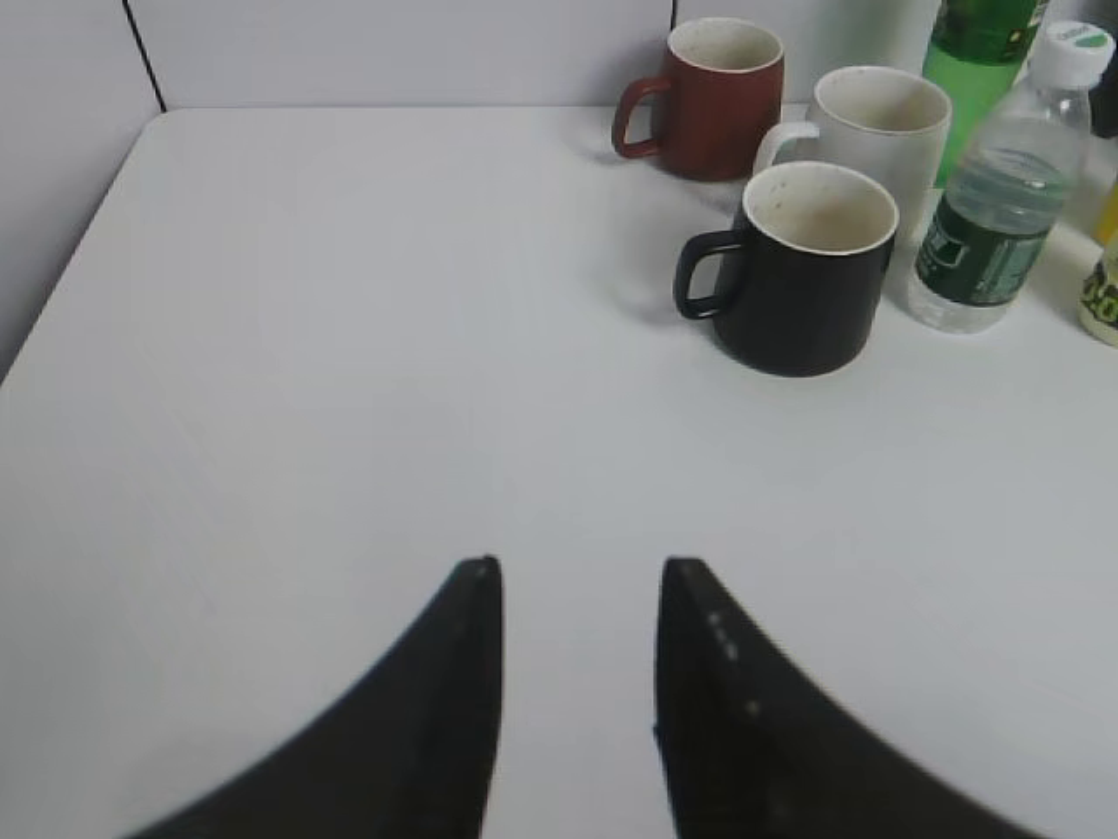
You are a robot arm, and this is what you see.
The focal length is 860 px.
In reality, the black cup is 10 centimeters wide.
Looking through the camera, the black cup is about 43 centimeters away.
